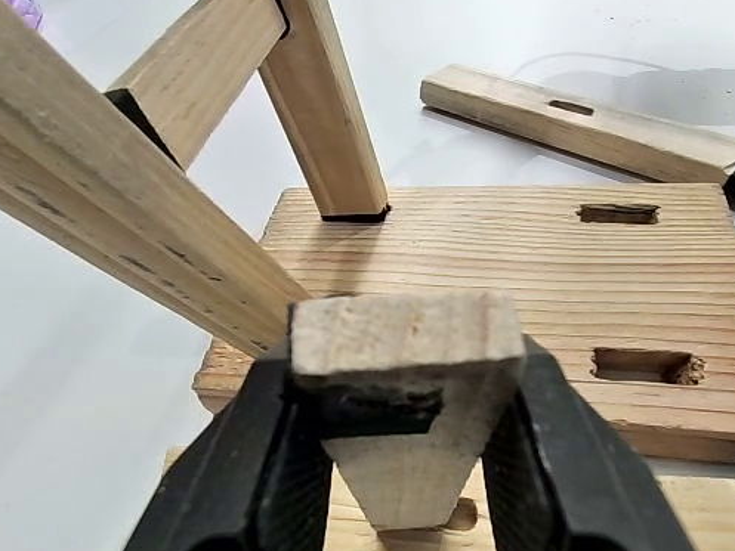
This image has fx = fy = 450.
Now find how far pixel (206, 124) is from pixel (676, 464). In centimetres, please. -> Close to 20.5 cm.
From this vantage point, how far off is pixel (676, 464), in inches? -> The camera is 6.3 in from pixel (676, 464).
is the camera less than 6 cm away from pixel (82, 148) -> No.
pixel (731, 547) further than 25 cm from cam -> No.
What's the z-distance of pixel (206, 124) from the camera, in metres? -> Its depth is about 0.149 m.
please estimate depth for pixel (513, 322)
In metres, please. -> Its depth is about 0.062 m.
